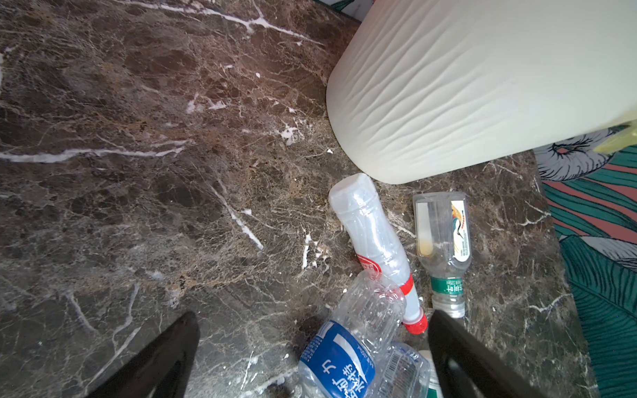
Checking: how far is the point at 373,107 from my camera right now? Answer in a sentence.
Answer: The camera is 26.5 cm from the point at 373,107.
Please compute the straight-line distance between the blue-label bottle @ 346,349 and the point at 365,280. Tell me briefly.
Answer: About 7.0 cm, straight-line.
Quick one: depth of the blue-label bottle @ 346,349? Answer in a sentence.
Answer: The camera is 22.0 cm from the blue-label bottle @ 346,349.
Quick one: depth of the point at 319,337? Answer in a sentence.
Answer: The point at 319,337 sits about 23.5 cm away.
